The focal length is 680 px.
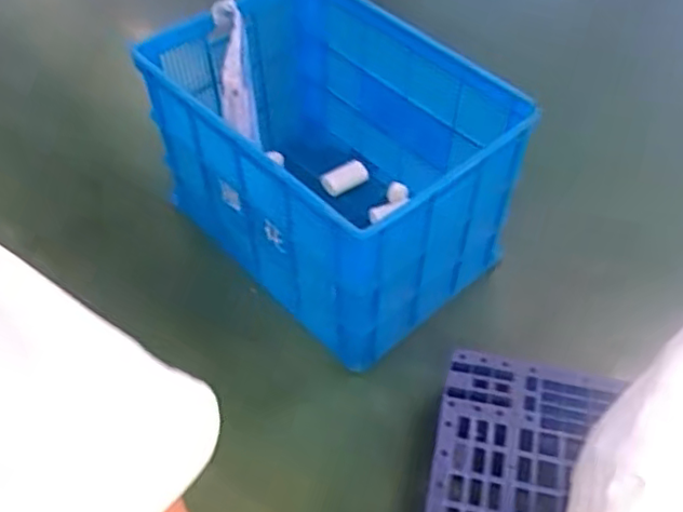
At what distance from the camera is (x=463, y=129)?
62.65 inches

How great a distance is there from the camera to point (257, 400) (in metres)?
1.534

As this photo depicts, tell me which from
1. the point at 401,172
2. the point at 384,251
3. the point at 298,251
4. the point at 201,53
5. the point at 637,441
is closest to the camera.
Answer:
the point at 637,441

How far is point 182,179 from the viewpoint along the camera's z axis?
1.725 meters

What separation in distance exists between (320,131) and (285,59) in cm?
21.3

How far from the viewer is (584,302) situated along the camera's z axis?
5.691ft

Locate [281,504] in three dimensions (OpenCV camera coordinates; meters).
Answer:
(-0.121, 0.505, 1.375)

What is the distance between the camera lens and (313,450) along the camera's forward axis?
143.7cm

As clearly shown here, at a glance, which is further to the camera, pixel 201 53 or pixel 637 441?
pixel 201 53

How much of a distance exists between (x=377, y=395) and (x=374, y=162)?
2.250ft

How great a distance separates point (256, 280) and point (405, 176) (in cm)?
48.6

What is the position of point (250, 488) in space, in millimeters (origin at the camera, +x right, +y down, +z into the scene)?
(-186, 476, 1390)

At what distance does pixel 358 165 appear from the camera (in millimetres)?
1862

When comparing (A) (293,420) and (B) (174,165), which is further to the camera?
(B) (174,165)

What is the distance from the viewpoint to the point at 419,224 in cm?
125.6

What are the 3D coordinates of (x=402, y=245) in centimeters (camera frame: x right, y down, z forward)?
(11.3, -1.9, 124.0)

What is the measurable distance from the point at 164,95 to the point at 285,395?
0.714m

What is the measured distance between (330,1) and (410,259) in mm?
718

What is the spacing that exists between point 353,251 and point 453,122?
515mm

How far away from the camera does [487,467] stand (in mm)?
1289

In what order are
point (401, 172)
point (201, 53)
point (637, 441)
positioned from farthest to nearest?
point (401, 172) > point (201, 53) > point (637, 441)

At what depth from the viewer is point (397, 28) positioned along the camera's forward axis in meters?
1.550

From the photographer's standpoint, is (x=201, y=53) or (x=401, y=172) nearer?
(x=201, y=53)
